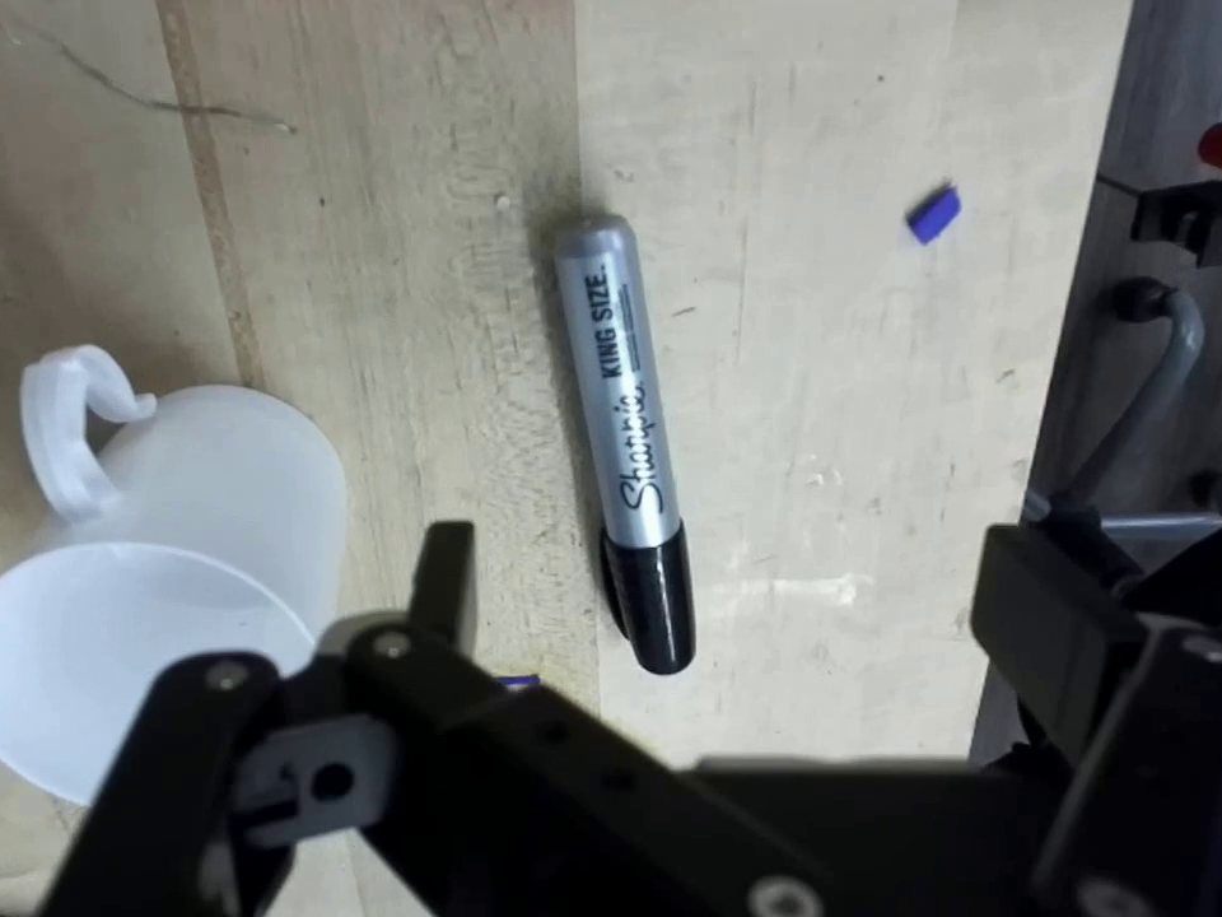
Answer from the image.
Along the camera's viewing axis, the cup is 0.212 m out.
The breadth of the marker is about 0.021 m.
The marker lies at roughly 0.242 m from the camera.
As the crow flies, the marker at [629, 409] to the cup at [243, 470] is 0.096 m.
